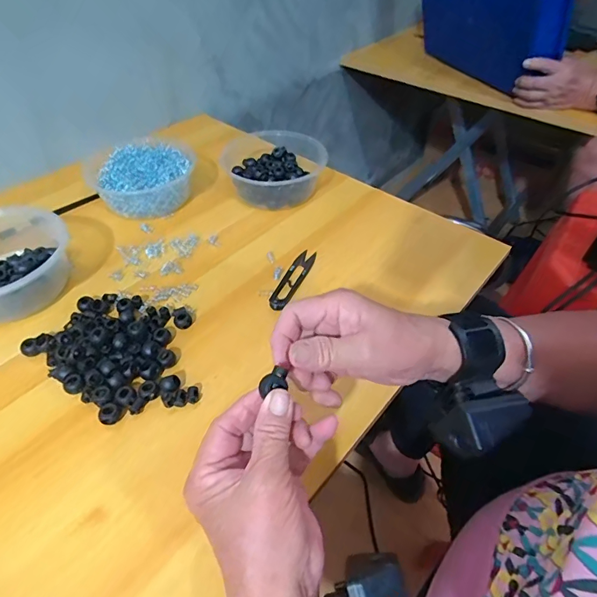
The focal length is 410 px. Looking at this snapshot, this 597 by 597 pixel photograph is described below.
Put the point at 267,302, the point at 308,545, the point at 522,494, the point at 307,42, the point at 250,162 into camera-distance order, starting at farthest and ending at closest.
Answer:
the point at 307,42 > the point at 250,162 > the point at 267,302 > the point at 522,494 > the point at 308,545

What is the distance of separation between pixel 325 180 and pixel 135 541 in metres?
0.455

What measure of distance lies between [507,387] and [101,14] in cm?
65.6

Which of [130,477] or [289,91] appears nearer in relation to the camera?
[130,477]

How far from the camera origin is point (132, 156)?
0.528 m

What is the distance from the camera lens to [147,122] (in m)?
0.656

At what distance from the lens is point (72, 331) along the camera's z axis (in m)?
0.388

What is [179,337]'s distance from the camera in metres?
0.400

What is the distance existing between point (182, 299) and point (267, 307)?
0.299 ft

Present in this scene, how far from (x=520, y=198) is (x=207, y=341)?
3.669ft

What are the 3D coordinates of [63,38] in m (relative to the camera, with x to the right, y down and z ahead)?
(-0.305, -0.337, 0.536)

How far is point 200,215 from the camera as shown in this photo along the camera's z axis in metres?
0.522

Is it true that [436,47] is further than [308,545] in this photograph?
Yes

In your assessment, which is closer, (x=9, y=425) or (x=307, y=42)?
(x=9, y=425)

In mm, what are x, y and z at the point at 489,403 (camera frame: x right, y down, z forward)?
(124, 68, 268)

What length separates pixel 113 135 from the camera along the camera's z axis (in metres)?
0.630

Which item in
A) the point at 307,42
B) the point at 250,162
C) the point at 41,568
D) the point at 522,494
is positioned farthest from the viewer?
the point at 307,42

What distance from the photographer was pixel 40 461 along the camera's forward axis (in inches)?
12.61

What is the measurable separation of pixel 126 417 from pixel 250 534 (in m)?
0.188

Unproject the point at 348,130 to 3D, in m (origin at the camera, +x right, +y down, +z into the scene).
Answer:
(0.131, -0.444, 1.089)

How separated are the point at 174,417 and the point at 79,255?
250mm

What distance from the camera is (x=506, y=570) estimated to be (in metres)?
0.246

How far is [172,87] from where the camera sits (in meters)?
0.662
